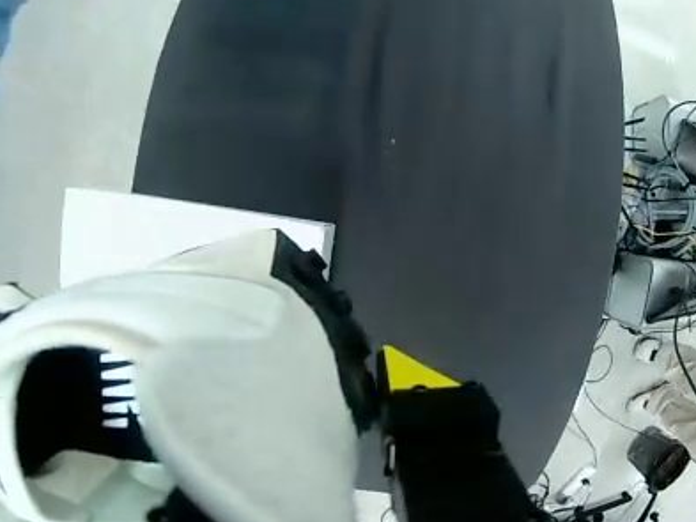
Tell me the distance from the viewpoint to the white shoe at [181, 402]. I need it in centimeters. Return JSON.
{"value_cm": 6}
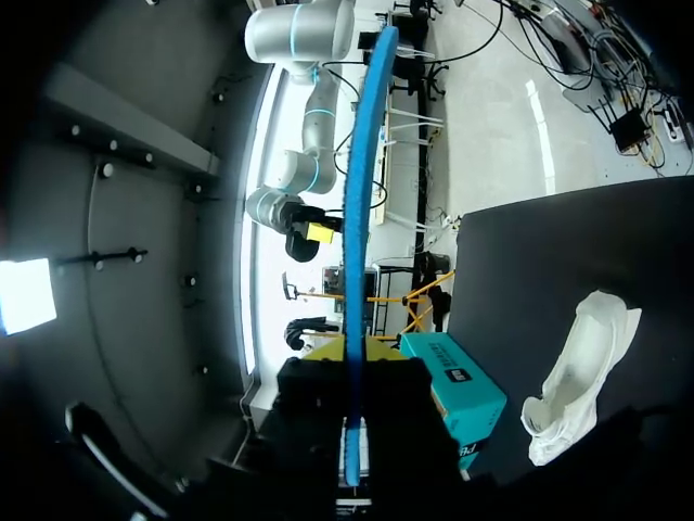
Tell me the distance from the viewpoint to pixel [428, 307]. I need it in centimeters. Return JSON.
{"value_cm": 264}
